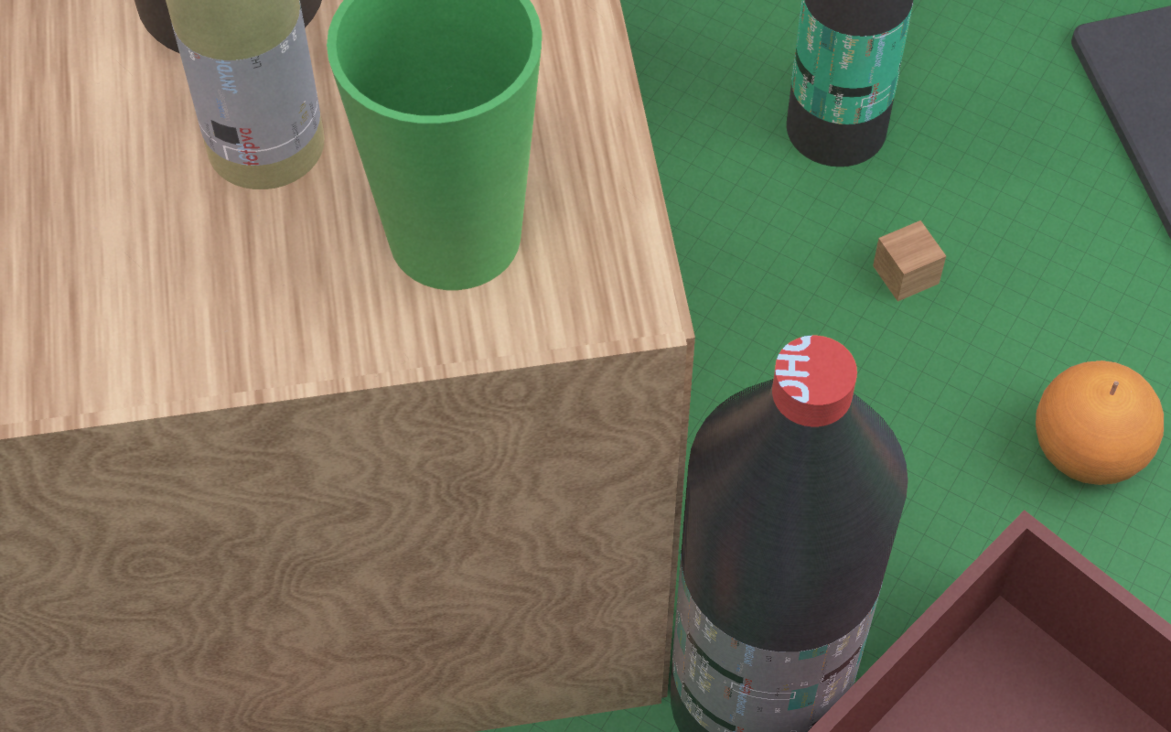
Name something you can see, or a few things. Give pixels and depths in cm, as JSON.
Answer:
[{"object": "block", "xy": [908, 261], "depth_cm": 110.2}, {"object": "cup", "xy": [446, 161], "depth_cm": 64.6}]

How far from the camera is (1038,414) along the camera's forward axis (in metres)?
1.042

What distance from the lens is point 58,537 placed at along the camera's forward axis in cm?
75.6

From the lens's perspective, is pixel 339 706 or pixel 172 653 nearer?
pixel 172 653

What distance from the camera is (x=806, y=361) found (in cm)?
73.4

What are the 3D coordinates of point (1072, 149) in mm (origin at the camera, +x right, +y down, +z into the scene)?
(288, -128, 1177)

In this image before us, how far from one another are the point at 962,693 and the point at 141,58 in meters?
0.507

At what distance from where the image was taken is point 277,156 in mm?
734

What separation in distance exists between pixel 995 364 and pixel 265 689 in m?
0.444

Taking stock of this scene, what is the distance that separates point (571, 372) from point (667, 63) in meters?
0.535

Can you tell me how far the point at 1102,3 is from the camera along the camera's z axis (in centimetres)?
123.7

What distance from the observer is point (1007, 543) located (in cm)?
95.3

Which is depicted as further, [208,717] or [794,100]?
[794,100]

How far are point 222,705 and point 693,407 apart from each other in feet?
1.028

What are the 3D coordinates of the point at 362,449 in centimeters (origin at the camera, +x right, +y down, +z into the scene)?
(-8.2, 3.1, 73.7)

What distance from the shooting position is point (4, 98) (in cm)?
77.2

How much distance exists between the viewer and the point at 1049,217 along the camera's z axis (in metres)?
1.151

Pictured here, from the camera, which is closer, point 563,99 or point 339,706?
point 563,99
